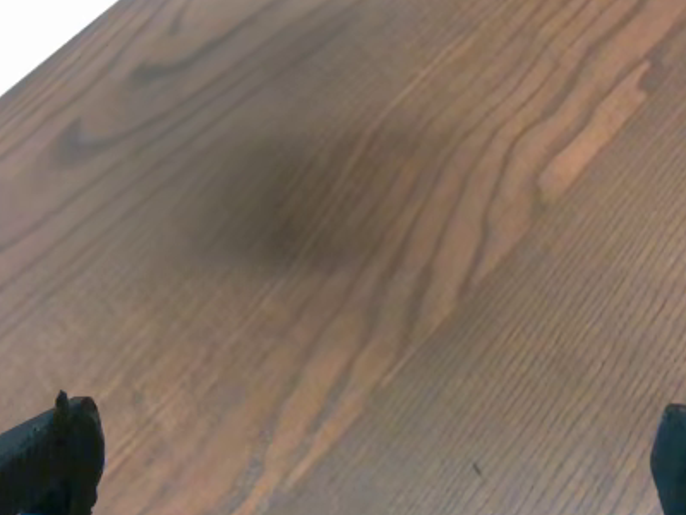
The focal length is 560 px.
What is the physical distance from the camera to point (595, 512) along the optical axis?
0.896ft

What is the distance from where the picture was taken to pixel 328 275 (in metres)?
0.336

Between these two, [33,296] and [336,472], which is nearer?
[336,472]

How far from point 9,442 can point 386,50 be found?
0.355 meters

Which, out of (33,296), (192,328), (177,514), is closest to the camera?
(177,514)

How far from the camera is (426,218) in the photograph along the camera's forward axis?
0.338m

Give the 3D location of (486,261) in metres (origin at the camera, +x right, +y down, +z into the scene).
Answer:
(0.085, 0.002, 0.323)

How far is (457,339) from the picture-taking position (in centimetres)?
31.2

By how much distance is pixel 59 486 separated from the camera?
87 millimetres

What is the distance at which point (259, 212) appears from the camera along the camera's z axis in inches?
14.07

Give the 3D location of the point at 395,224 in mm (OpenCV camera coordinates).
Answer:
(33, -21, 340)

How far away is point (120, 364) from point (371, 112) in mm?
221

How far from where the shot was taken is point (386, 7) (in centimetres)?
39.4

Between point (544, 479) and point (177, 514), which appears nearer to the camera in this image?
point (544, 479)

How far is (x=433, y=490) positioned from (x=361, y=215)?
161 millimetres

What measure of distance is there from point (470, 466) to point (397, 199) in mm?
158

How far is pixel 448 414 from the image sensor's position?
0.300 meters

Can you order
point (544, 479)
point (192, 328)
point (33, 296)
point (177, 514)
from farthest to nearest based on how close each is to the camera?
point (33, 296)
point (192, 328)
point (177, 514)
point (544, 479)

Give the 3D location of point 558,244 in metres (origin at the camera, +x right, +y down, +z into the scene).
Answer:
(0.127, -0.008, 0.319)

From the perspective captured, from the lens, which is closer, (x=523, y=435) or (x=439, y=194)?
(x=523, y=435)

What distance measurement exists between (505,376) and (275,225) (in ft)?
0.539

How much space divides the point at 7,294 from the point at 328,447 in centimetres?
23.0

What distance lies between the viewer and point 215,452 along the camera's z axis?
31.5cm
